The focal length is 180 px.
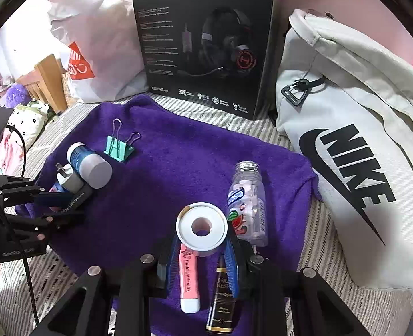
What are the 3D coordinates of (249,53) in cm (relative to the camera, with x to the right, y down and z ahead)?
(5.6, -14.7, 18.5)

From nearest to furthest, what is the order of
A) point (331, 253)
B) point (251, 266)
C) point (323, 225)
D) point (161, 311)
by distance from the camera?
point (251, 266), point (161, 311), point (331, 253), point (323, 225)

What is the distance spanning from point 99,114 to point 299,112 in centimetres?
29.6

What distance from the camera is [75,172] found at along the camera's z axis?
178 mm

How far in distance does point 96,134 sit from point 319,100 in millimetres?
315

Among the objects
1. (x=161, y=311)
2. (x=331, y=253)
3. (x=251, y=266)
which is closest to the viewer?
(x=251, y=266)

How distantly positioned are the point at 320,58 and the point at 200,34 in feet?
0.50

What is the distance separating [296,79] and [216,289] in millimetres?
246

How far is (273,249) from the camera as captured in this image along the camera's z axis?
143 mm

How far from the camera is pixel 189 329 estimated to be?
102mm

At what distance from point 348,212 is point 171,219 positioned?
181mm

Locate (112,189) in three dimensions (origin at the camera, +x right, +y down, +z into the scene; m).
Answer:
(-0.113, 0.024, 0.189)

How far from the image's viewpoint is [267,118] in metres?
0.28

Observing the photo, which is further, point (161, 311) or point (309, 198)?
point (309, 198)

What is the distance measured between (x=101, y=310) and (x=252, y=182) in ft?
0.48

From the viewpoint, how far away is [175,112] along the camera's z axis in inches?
11.03

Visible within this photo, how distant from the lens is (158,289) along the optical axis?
0.199 ft

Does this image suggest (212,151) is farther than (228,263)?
Yes

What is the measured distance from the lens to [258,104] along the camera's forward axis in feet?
0.81

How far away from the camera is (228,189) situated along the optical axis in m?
0.19

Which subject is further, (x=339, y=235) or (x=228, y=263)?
(x=339, y=235)

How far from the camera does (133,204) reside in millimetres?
178

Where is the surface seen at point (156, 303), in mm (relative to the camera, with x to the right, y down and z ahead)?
(-45, 121, 119)
